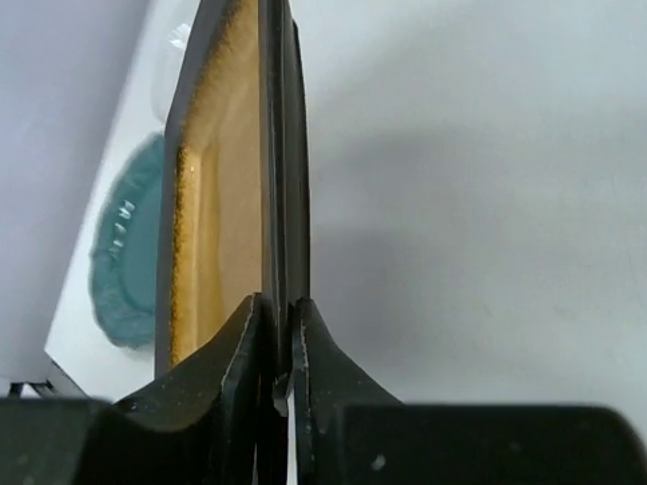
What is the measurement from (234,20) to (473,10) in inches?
6.93

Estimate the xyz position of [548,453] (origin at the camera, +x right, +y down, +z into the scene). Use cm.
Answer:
(1.4, 1.3, 3.3)

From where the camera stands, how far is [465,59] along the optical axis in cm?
30.9

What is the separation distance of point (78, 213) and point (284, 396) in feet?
2.003

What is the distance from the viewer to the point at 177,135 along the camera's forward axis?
0.941ft

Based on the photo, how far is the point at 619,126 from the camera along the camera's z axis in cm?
24.4

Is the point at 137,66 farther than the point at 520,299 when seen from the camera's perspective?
Yes

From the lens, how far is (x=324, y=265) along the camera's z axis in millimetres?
344

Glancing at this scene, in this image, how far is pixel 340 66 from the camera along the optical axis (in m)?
0.379

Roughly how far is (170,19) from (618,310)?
1.791 feet

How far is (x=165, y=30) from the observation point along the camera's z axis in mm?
585

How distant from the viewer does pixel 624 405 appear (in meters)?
0.216

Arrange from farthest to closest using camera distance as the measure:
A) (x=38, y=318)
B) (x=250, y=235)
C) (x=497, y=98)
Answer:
(x=38, y=318) → (x=497, y=98) → (x=250, y=235)

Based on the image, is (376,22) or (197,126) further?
(376,22)

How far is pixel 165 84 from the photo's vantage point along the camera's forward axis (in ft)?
1.761

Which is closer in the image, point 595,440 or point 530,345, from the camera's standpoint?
point 595,440

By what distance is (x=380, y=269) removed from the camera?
1.029 feet

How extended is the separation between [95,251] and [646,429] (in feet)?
1.594

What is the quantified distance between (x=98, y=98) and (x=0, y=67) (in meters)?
0.111

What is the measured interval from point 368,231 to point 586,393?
150 mm

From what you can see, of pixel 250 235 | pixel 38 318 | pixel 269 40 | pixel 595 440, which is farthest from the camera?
pixel 38 318

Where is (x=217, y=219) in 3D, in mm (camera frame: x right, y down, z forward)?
(-47, -10, 230)

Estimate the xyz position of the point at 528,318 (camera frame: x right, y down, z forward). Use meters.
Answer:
(0.097, 0.036, 0.250)
